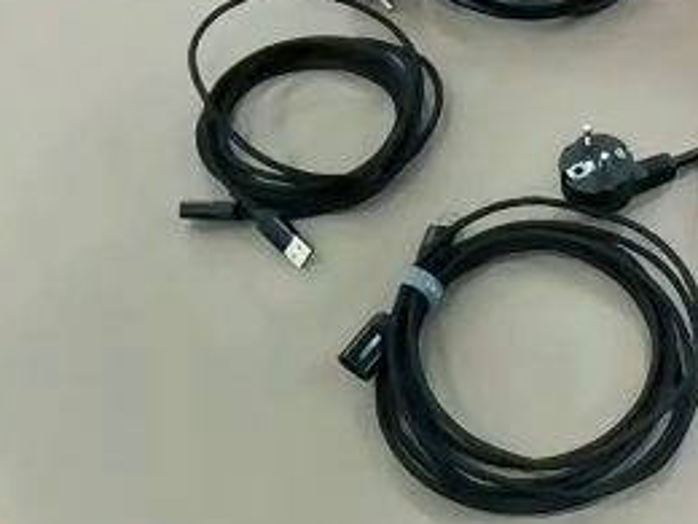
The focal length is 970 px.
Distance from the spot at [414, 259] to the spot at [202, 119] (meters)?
0.155 meters

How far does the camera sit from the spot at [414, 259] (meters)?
0.488 meters

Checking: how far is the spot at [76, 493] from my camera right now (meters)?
0.446 meters

